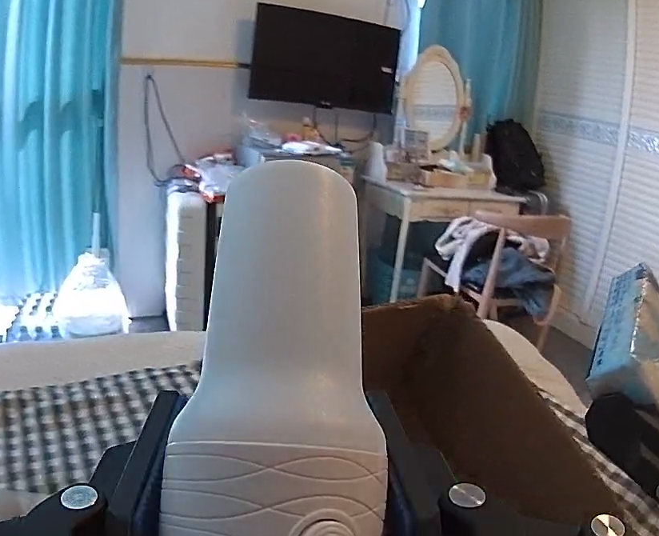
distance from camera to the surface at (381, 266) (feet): 7.7
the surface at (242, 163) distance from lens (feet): 6.6
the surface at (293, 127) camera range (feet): 7.3
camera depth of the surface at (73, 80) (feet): 5.9
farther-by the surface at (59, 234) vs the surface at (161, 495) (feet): 6.3
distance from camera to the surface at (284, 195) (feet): 0.3
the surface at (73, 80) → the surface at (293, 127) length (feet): 3.3
